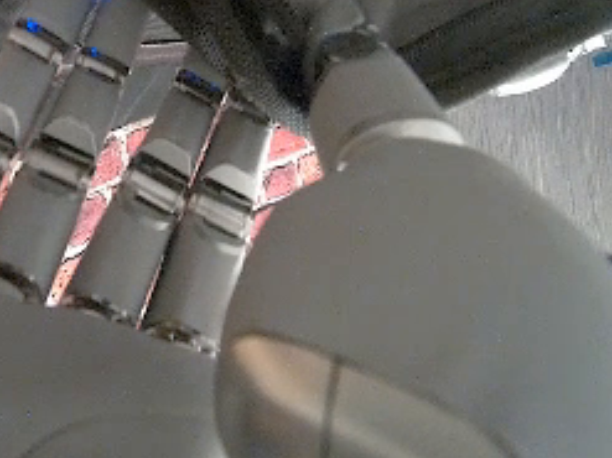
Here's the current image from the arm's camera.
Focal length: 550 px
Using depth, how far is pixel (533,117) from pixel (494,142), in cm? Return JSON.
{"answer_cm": 15}

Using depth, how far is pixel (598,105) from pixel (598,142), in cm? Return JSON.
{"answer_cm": 11}

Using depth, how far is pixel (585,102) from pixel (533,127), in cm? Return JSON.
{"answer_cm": 16}

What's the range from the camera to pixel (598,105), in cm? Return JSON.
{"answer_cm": 203}

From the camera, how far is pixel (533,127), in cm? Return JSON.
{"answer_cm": 216}

